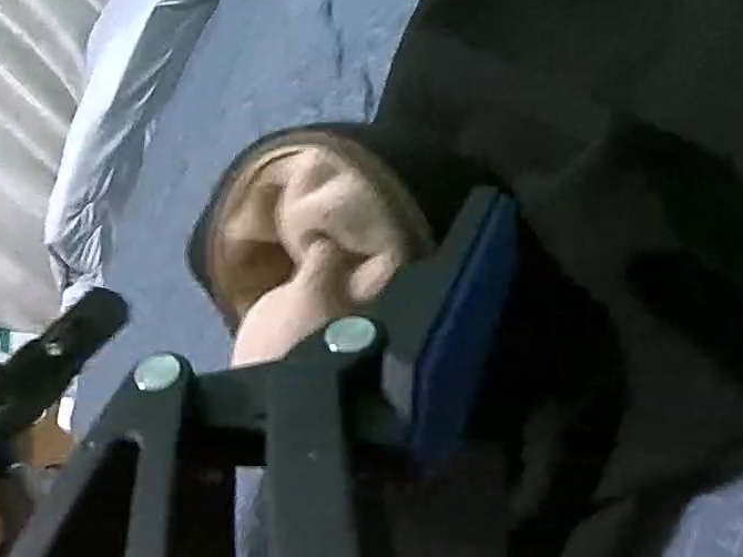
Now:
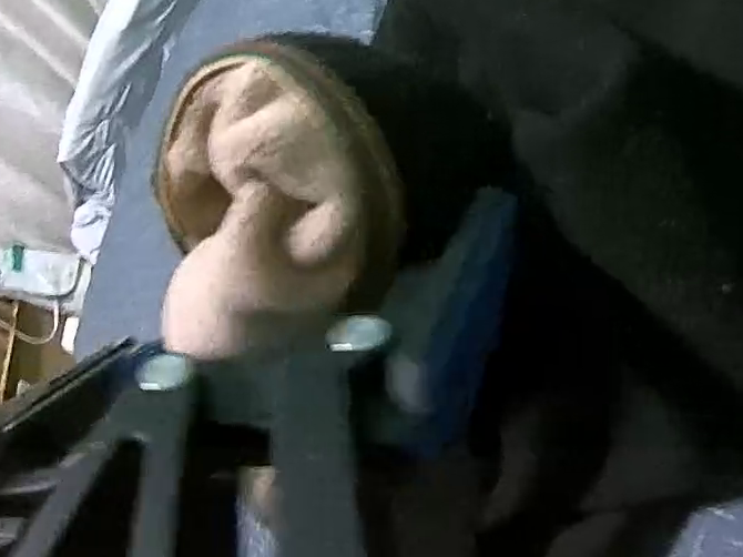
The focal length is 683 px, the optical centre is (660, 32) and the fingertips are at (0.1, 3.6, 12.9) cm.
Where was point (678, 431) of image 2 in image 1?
[678, 420]
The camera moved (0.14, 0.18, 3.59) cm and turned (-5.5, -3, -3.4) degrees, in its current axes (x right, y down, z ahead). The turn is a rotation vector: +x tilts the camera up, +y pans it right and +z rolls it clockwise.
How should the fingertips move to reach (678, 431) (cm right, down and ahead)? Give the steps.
Match in image 1: (678, 420)
Lens distortion: too large to triangulate
Estimated depth ≈ 12.1 cm
Right of the camera ≈ 0.4 cm
Down from the camera ≈ 8.1 cm
From the fingertips = (right, down, depth) - fingertips = (0.4, 8.1, 12.1) - (0.1, 3.6, 12.9) = (0.3, 4.5, -0.8) cm
Between the fingers? no
